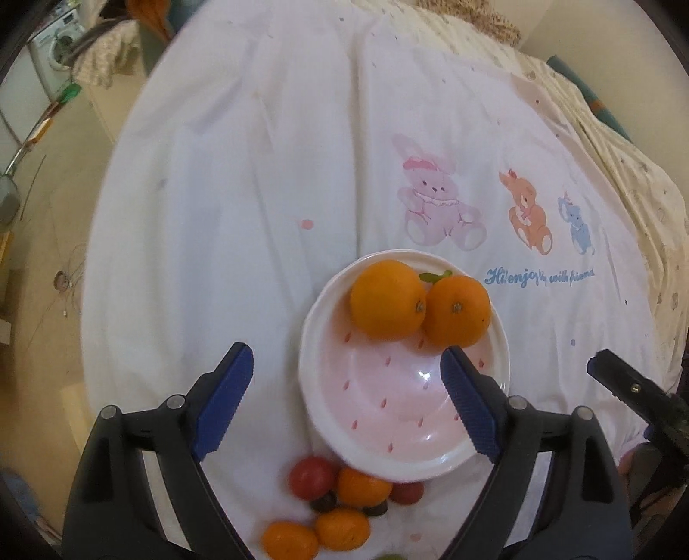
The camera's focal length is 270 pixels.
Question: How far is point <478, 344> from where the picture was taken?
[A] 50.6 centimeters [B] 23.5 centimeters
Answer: [B] 23.5 centimeters

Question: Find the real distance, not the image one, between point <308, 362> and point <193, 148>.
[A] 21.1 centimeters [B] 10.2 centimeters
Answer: [A] 21.1 centimeters

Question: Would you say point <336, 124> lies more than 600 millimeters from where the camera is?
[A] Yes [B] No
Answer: [B] No

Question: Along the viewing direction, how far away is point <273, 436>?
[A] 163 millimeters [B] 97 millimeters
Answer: [A] 163 millimeters

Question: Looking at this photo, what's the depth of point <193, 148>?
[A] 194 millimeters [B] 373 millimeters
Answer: [A] 194 millimeters

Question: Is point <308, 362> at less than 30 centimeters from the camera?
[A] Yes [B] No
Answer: [A] Yes

